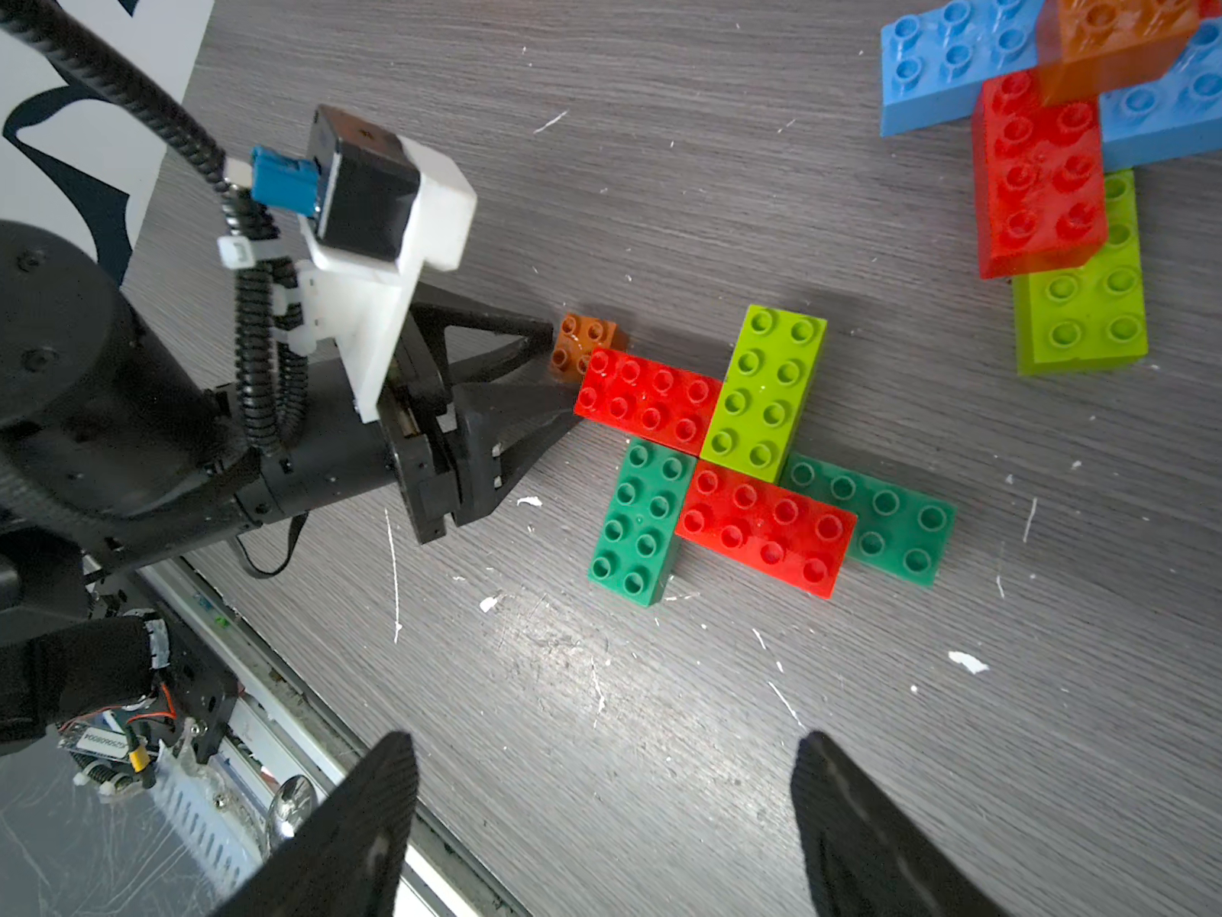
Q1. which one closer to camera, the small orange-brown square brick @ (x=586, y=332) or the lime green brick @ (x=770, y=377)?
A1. The lime green brick.

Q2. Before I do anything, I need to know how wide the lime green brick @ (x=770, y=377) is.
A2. 3.2cm.

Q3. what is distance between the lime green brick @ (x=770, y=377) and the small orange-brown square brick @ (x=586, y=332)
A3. 10.4cm.

